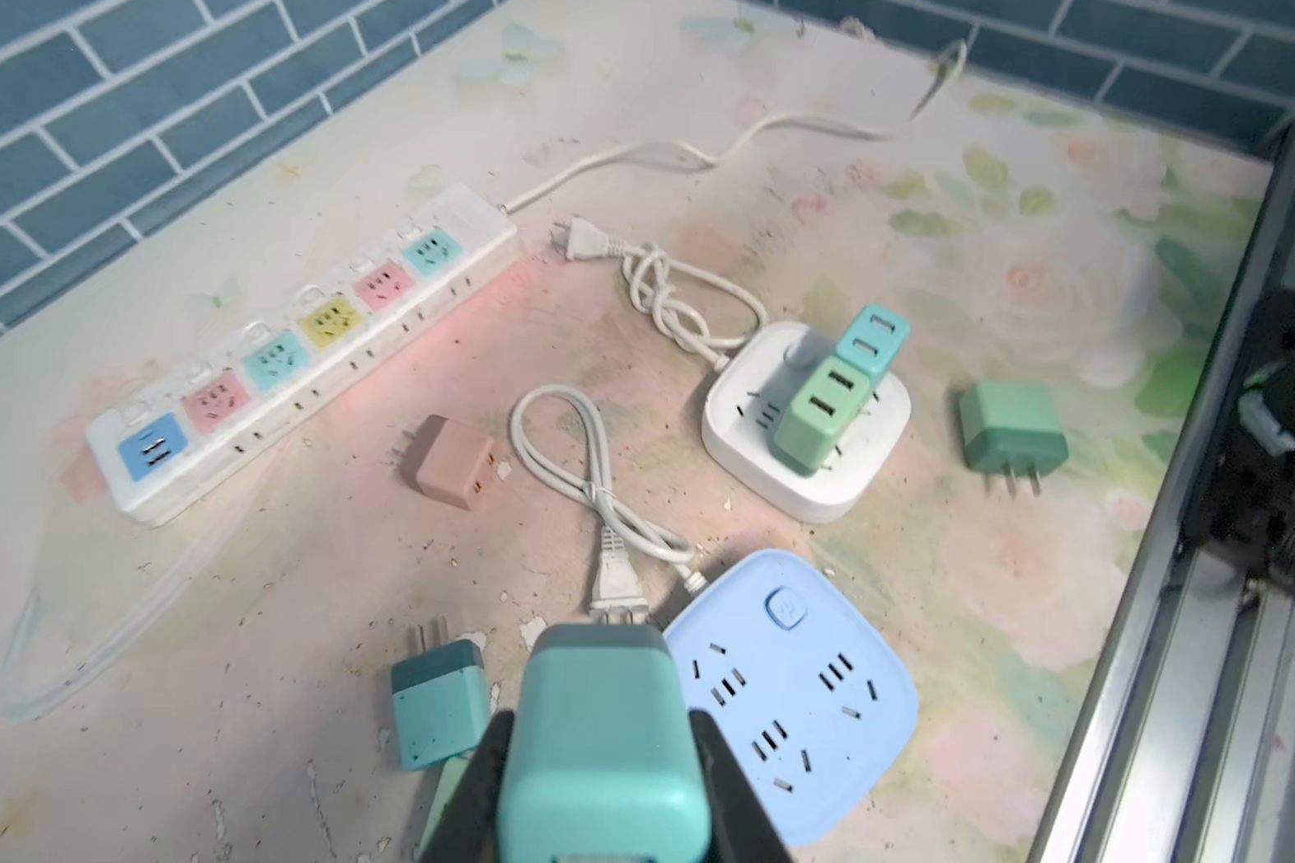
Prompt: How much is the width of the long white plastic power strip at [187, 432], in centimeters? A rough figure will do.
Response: 7 centimeters, roughly.

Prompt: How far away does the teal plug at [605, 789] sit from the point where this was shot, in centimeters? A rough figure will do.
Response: I'd estimate 6 centimeters.

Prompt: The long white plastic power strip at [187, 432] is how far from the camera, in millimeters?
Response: It's roughly 335 millimeters from the lens.

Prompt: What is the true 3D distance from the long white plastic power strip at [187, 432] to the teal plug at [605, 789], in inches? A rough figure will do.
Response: That's roughly 15 inches.

